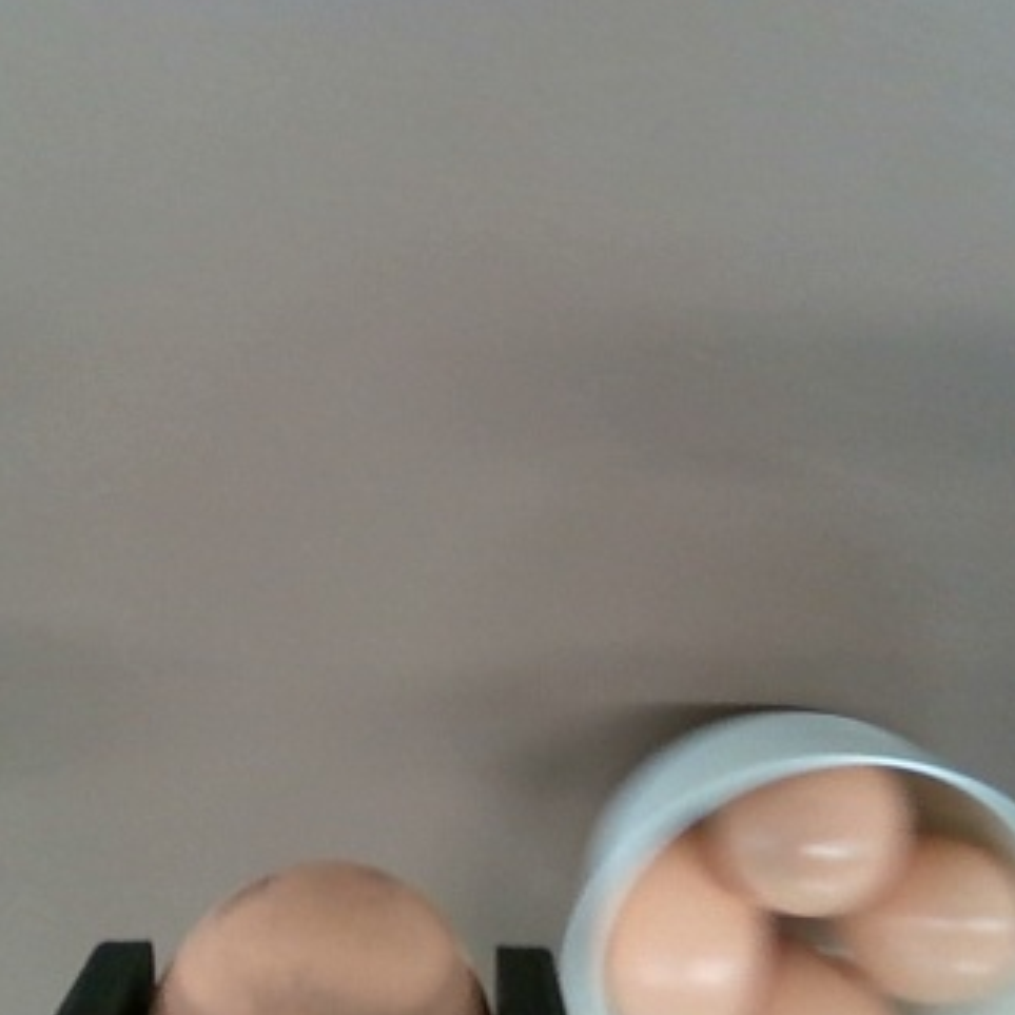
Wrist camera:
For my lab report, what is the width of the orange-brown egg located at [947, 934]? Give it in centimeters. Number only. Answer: 4.3
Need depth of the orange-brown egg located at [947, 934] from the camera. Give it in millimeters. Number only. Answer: 291
